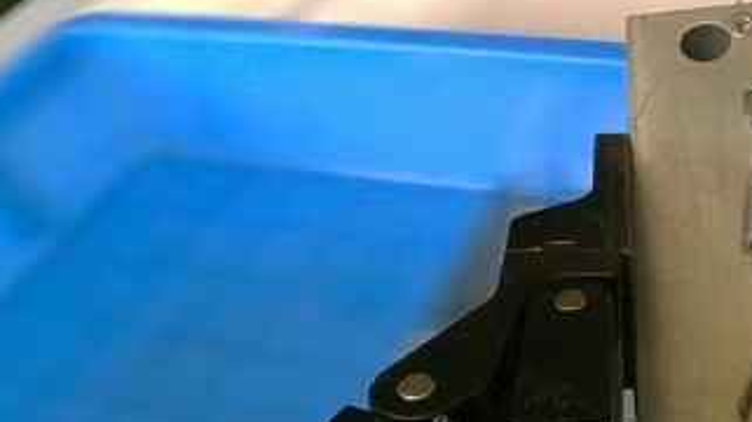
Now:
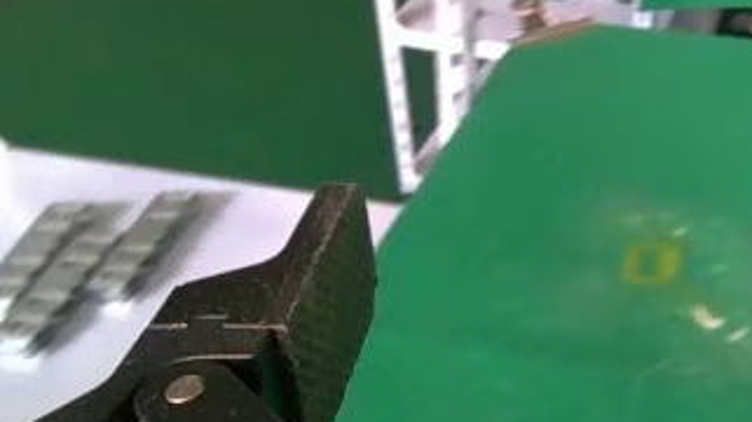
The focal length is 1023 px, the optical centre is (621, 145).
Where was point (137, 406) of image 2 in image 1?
on the gripper
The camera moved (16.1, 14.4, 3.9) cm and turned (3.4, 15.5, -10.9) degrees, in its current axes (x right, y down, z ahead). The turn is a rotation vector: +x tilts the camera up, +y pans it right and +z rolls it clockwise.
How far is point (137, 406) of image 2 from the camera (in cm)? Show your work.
Match in image 1: it moves with the camera, so can't triangulate
Depth ≈ 10.6 cm
